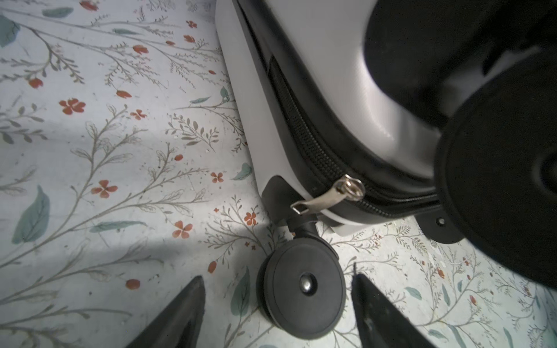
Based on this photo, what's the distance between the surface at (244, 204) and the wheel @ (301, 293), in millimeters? Roughly 90 mm.
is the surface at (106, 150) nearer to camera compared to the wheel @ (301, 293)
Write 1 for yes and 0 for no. 0
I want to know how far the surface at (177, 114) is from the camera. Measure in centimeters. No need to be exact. Roughly 21 cm.
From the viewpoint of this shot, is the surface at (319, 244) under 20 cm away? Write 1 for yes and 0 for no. 1
